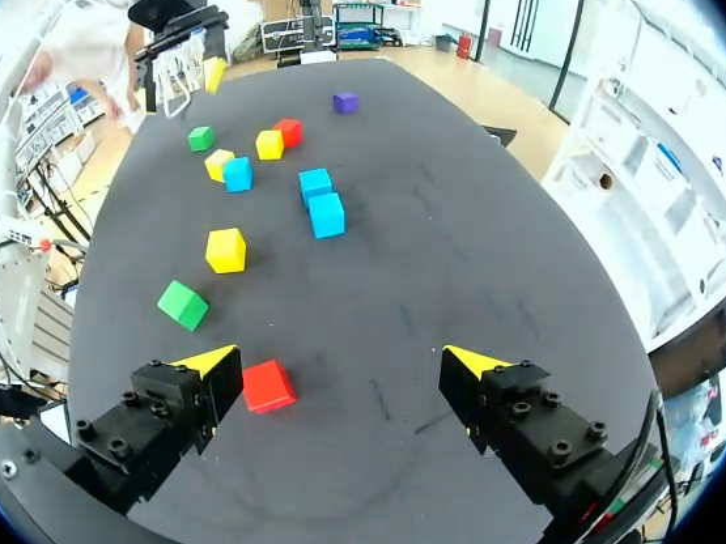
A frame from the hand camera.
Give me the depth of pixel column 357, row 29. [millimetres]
2868 mm.
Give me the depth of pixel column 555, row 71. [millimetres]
2351 mm.
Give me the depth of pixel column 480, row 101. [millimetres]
2282 mm.
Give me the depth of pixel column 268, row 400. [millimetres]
164 mm.
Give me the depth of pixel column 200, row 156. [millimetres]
346 mm.
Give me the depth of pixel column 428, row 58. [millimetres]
3015 mm.
